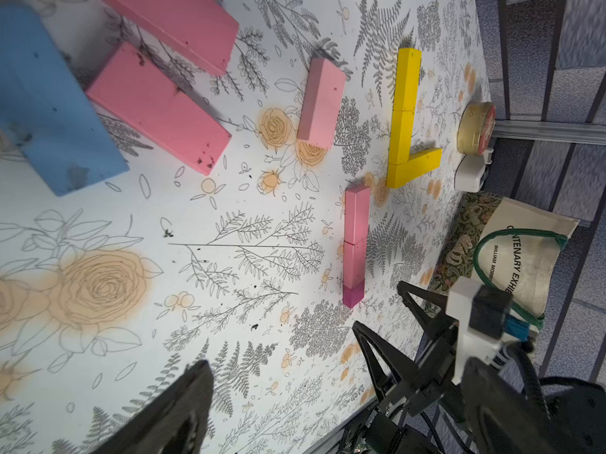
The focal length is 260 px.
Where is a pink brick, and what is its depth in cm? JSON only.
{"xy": [327, 78], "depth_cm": 20.1}
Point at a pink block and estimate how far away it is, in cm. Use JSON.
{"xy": [132, 90], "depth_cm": 11.9}
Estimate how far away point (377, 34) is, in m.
0.253
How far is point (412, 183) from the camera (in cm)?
41.0
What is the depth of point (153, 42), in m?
0.131
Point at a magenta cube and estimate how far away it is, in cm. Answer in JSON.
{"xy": [352, 294], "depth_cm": 32.7}
